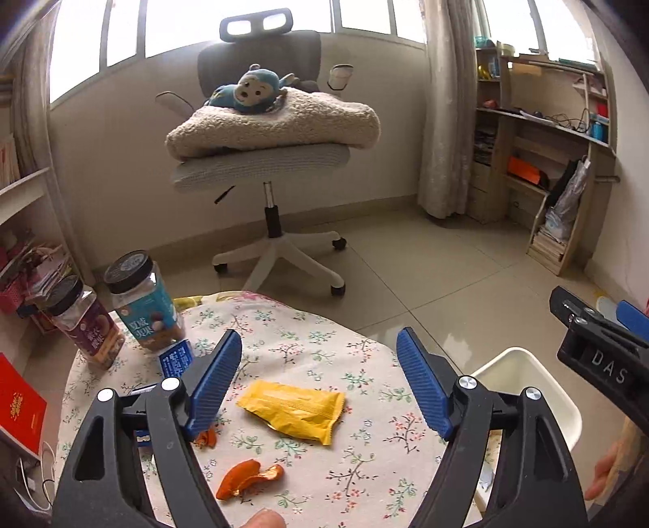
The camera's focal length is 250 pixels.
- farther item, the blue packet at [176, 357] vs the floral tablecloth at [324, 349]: floral tablecloth
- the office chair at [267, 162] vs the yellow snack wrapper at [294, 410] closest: yellow snack wrapper
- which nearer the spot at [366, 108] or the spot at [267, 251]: spot at [366, 108]
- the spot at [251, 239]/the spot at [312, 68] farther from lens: spot at [251, 239]
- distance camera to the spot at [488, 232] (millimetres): 1207
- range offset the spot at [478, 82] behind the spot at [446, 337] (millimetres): 415
